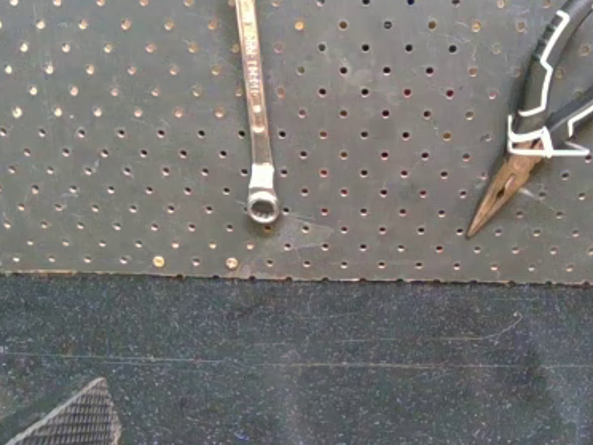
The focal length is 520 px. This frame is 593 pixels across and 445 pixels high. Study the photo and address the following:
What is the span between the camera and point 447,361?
295mm

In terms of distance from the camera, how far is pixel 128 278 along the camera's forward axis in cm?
38.5

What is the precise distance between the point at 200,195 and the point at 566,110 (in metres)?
0.238

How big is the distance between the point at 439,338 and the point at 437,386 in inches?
1.44

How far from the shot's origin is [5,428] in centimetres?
8.2

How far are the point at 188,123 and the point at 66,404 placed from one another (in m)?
0.265

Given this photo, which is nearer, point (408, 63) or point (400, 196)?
point (408, 63)

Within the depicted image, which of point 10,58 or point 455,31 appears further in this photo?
point 10,58

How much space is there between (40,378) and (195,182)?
145 mm

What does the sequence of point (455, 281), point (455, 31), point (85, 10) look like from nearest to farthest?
point (455, 31)
point (85, 10)
point (455, 281)

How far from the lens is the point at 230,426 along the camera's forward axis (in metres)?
0.271

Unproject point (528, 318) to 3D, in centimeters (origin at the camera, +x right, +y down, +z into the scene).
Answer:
(15.0, 6.2, 31.9)

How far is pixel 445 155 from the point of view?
0.321m

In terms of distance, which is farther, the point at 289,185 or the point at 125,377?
the point at 289,185

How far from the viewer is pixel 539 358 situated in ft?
0.957

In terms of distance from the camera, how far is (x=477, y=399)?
27.2 cm

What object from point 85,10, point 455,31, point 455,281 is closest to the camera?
point 455,31

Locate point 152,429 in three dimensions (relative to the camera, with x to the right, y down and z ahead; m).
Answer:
(-0.072, 0.106, 0.273)

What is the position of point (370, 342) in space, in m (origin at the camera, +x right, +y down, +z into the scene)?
(0.046, 0.073, 0.314)

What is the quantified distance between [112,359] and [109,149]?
0.134 m

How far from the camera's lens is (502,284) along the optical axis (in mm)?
349

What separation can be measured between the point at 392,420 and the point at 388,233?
0.126 m

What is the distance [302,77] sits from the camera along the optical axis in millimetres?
316
